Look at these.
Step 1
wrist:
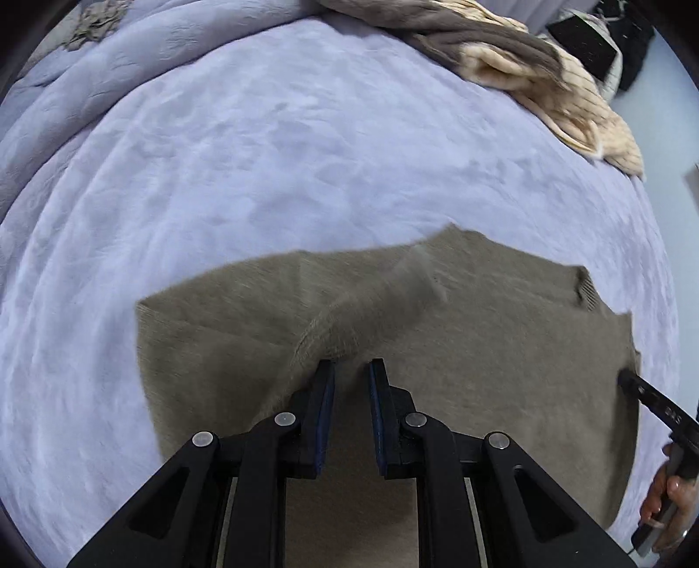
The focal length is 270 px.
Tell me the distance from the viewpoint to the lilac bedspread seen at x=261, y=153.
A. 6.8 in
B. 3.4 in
A. 6.8 in

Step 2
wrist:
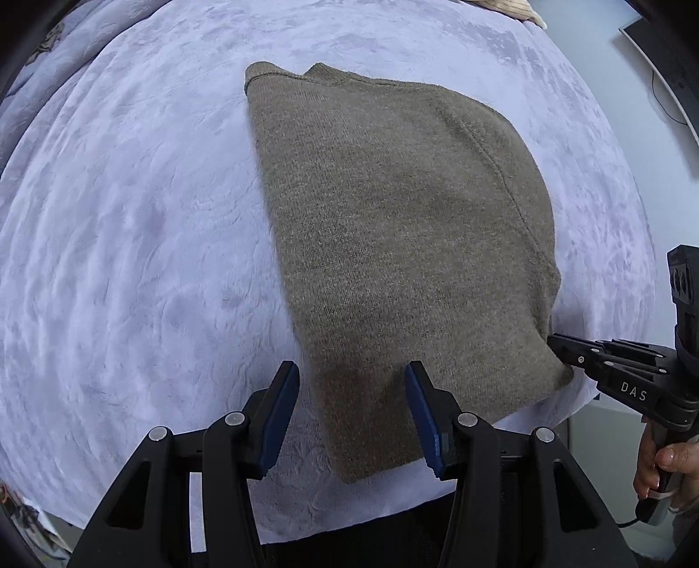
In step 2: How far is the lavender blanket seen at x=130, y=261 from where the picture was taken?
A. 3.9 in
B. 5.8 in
B. 5.8 in

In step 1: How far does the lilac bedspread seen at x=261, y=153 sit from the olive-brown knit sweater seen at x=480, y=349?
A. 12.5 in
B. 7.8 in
B. 7.8 in

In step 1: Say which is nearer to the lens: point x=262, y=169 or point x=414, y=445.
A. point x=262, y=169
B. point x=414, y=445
B. point x=414, y=445

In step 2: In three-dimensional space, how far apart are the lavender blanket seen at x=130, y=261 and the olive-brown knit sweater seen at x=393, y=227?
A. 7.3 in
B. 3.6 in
A. 7.3 in

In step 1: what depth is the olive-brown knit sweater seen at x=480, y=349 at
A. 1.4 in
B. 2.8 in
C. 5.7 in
C. 5.7 in

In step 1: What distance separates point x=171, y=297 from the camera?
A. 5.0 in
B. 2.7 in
A. 5.0 in

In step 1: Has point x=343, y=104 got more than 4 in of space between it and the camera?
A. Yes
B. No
A. Yes

